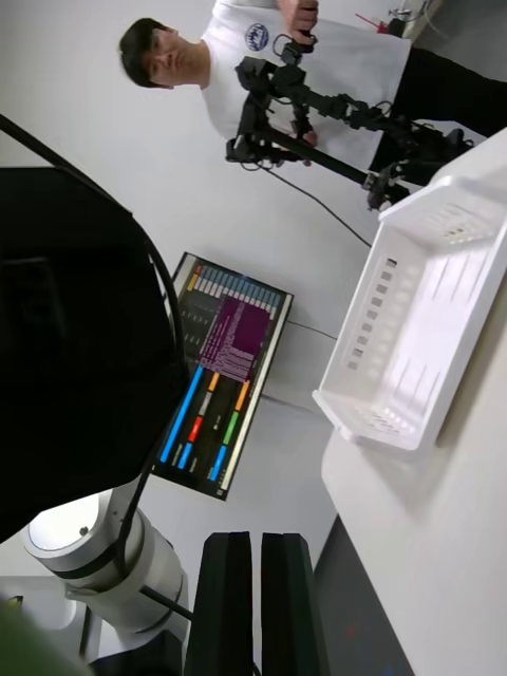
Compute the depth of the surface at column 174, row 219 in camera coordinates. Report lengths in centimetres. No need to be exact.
227 centimetres
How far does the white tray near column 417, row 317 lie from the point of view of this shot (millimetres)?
711 millimetres
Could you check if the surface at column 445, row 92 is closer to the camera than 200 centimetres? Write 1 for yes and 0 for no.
1
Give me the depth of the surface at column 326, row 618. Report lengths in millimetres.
2105 millimetres
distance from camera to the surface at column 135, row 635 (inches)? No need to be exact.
11 inches
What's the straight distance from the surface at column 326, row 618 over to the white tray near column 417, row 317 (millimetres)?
2028 millimetres
